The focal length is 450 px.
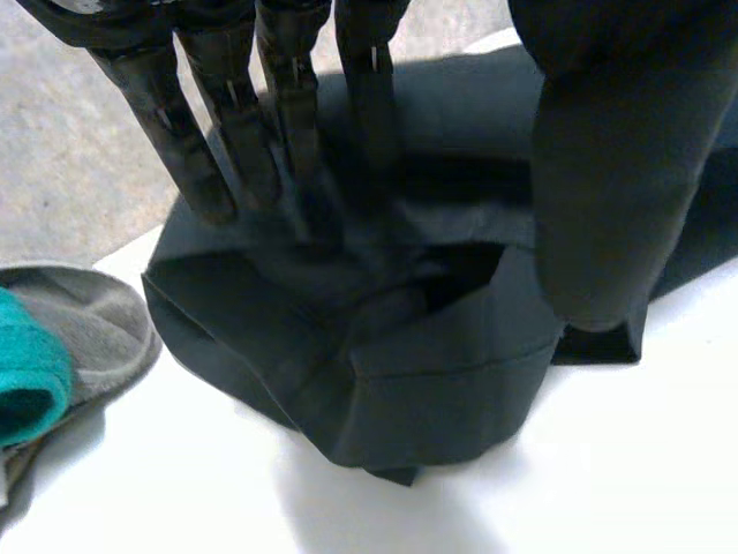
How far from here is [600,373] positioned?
0.688 feet

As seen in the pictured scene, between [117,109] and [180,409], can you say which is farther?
[117,109]

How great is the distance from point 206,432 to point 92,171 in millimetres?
530

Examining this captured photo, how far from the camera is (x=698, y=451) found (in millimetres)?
174

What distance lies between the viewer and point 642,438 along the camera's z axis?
0.183m

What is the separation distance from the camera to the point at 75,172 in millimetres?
612

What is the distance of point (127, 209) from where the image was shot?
0.658 metres

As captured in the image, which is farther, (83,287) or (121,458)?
(83,287)

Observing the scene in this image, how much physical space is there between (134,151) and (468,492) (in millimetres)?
653

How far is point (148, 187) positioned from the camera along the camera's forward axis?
665 millimetres

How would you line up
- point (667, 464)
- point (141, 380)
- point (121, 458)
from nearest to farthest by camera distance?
point (667, 464) < point (121, 458) < point (141, 380)

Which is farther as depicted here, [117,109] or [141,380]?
[117,109]

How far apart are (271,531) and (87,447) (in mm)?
156

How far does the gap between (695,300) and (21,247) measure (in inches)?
29.07

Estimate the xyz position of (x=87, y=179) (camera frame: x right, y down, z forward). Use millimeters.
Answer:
(-392, -140, 621)

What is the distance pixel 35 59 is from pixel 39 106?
0.055 meters

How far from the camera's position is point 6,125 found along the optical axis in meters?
0.561

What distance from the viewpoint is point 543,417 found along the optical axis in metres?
0.200

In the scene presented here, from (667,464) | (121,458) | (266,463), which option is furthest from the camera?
(121,458)

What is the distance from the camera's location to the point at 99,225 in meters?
0.645

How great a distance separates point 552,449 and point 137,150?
2.183 feet

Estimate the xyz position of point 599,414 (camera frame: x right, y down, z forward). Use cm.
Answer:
(9.9, 5.8, 19.5)

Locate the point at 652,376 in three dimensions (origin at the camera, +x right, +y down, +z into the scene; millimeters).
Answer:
(127, 43, 202)
